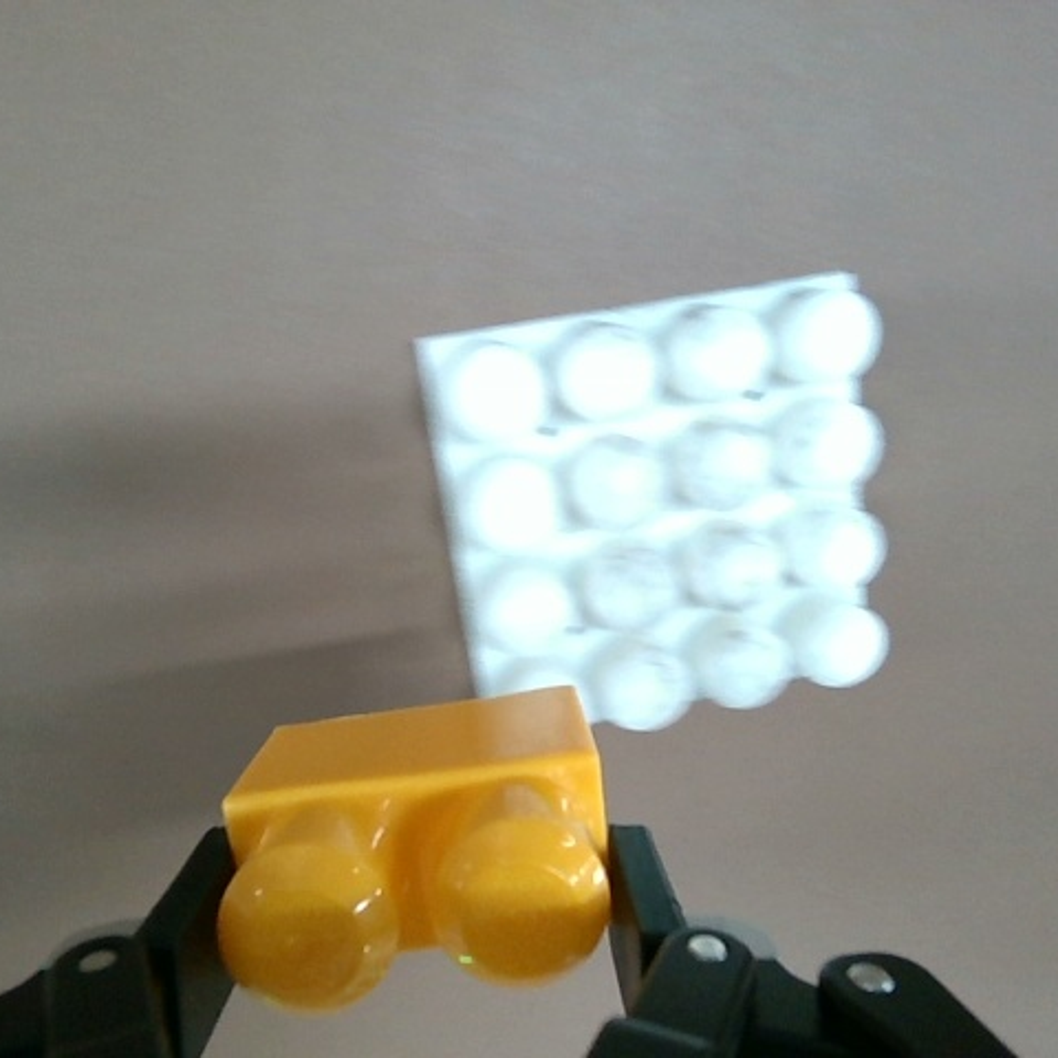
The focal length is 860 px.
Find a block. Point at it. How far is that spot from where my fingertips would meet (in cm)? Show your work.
Where the fingertips would meet: pixel (431, 861), depth ≈ 16.4 cm
Block: pixel (666, 545), depth ≈ 25.6 cm
Ahead = object depth - fingertip depth = 25.6 - 16.4 = 9.2 cm
Right of the fingertips ≈ 6.5 cm
Down from the fingertips ≈ -6.0 cm
Distance = sqrt(ahead^2 + right^2 + down^2) = sqrt(9.2^2 + 6.5^2 + (-6.0)^2) = 12.8 cm
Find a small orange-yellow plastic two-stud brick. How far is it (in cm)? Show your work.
Pixel: (430, 825)
Edge pixels: (237, 874), (605, 827)
Span in pixels = sqrt((605 - 237)^2 + (874 - 827)^2) = 371 px
Real span ≈ 5.9 cm
Depth = focal length * real span / span in pixels = 860 * 5.9 / 371 = 13.7 cm
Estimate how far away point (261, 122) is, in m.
0.220
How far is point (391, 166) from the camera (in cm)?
22.8
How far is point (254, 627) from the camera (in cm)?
25.6
